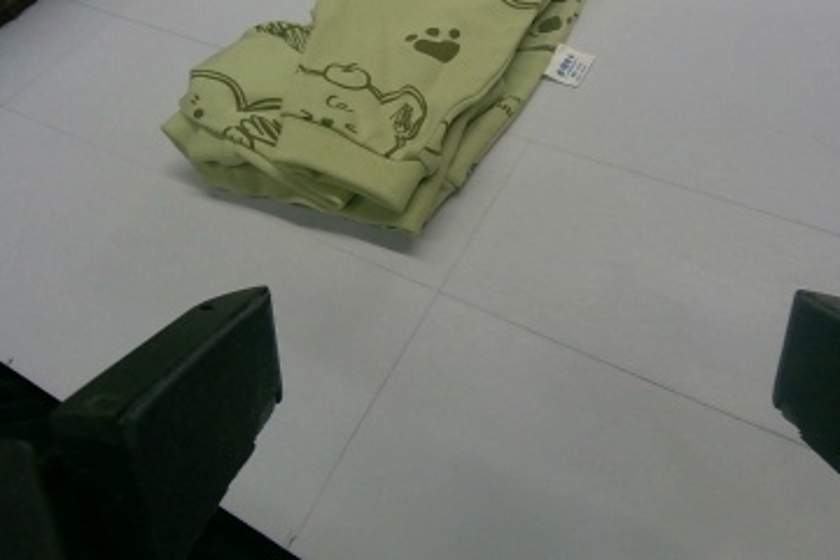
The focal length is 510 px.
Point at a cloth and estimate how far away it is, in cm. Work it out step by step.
Position in the image: (341, 117)
Endpoints: (171, 117), (514, 117)
Span in pixels = 514 - 171 = 343 px
True span ≈ 16.2 cm
Distance = focal length × true span / span in pixels = 510 × 16.2 / 343 = 24.1 cm
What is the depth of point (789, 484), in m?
0.167
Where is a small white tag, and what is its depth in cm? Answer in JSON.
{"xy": [570, 64], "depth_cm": 27.2}
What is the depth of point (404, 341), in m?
0.205
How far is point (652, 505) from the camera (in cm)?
16.8
